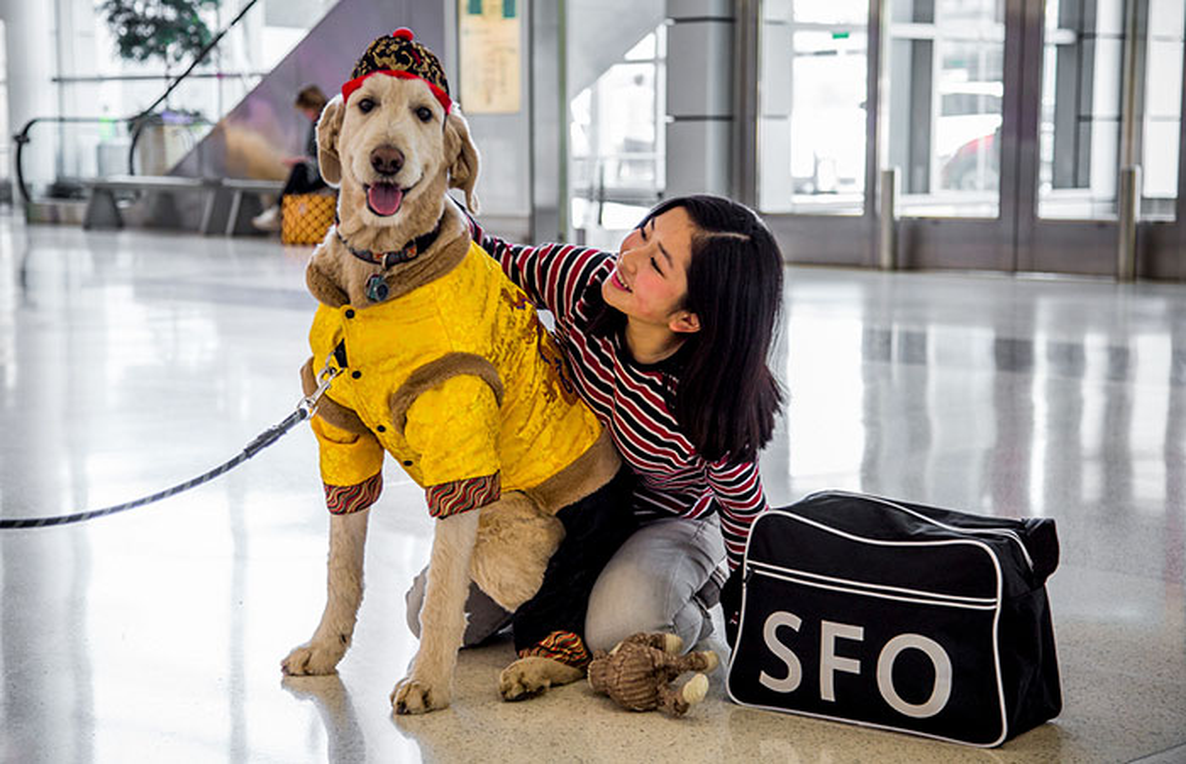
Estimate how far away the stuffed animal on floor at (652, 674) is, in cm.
247.7
